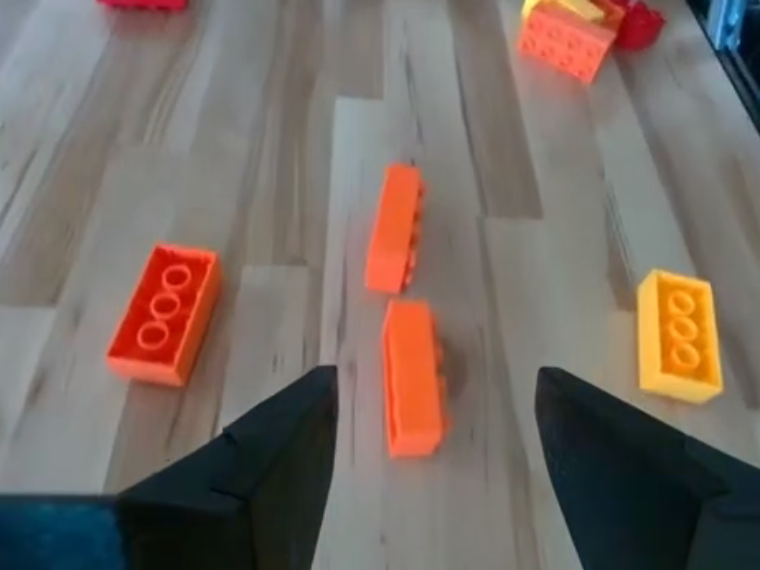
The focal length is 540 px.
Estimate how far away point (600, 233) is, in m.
0.329
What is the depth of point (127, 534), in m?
0.034
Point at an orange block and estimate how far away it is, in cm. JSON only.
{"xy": [411, 383], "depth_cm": 23.3}
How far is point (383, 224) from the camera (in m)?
0.277
